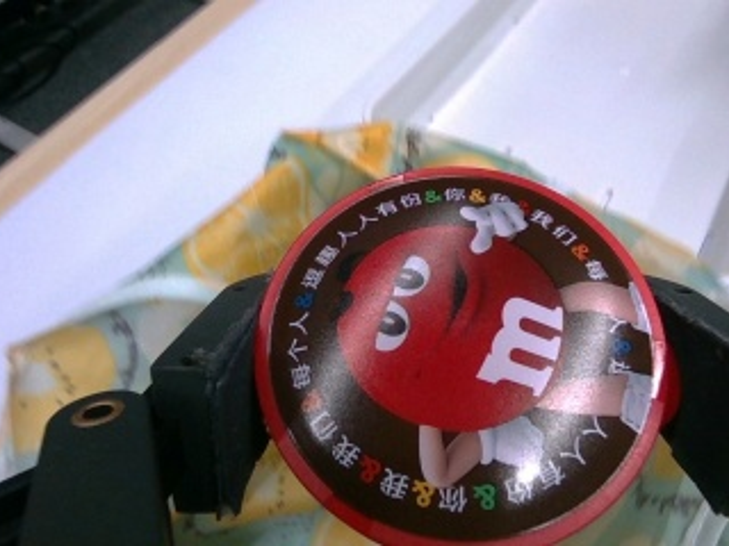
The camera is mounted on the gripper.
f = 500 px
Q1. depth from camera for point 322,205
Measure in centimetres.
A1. Looks like 19.6 cm.

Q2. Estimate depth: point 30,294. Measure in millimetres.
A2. The depth is 304 mm.

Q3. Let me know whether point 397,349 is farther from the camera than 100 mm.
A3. no

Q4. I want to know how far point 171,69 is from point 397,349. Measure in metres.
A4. Estimated: 0.400 m.

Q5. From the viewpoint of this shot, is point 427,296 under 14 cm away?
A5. yes

